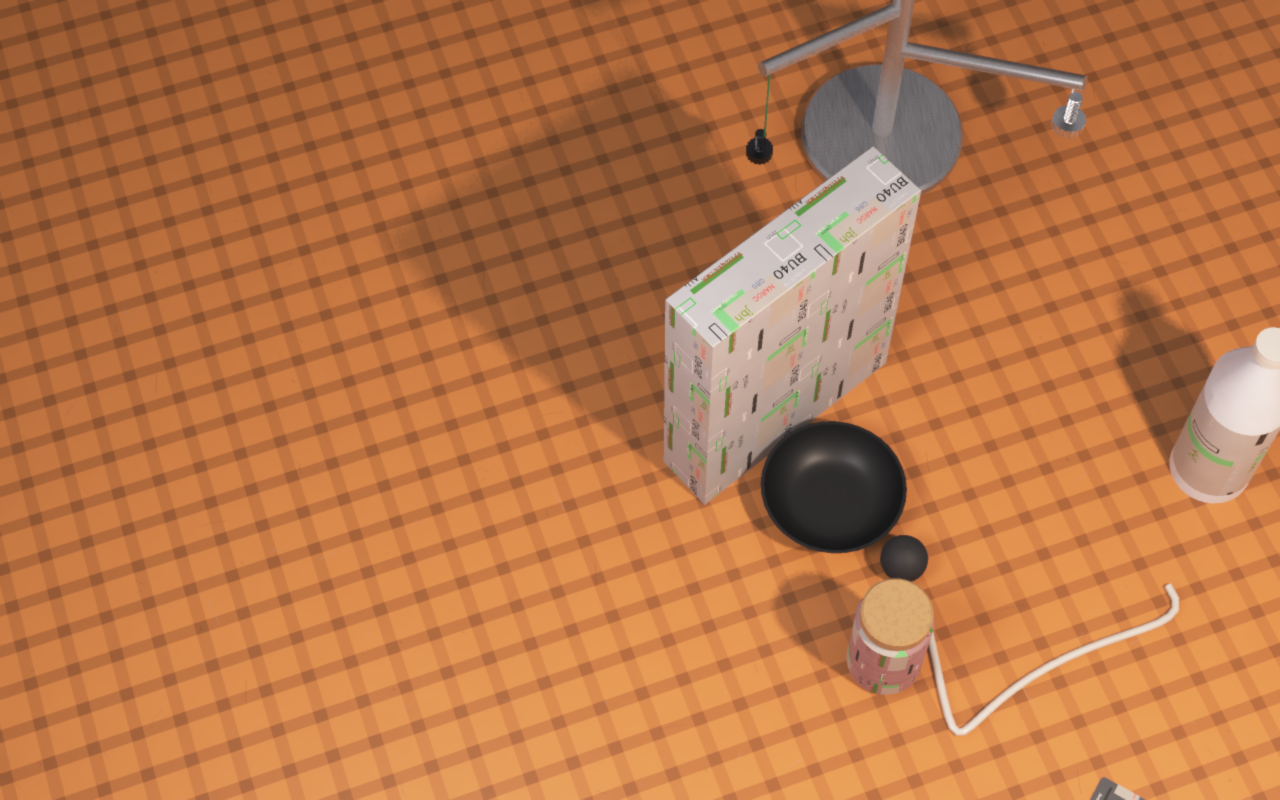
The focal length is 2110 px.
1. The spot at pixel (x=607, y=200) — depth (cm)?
194 cm
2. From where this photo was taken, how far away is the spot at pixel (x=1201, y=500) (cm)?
180 cm
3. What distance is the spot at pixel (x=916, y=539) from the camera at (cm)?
175 cm
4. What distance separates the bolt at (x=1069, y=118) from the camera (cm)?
181 cm
